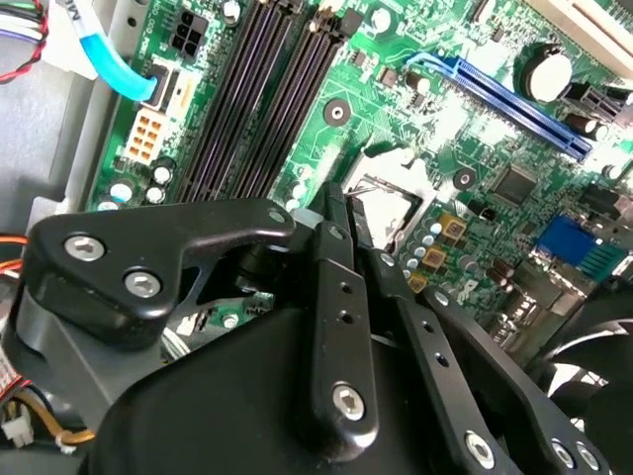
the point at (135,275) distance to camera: 7.0 cm
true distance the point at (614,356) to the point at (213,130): 19.5 cm
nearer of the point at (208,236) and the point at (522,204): the point at (208,236)
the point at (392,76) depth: 15.9 cm
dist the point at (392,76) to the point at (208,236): 11.0 cm
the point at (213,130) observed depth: 15.2 cm
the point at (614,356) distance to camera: 16.9 cm
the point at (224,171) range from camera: 16.1 cm
